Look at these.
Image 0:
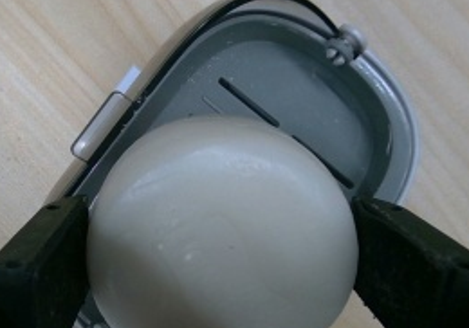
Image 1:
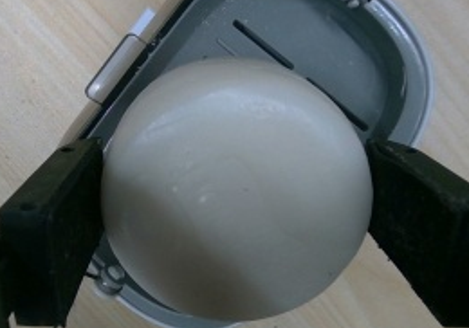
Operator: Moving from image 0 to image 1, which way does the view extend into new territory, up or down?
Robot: down
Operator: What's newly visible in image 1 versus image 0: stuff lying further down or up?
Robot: down
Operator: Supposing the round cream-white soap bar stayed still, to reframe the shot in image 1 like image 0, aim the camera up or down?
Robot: up
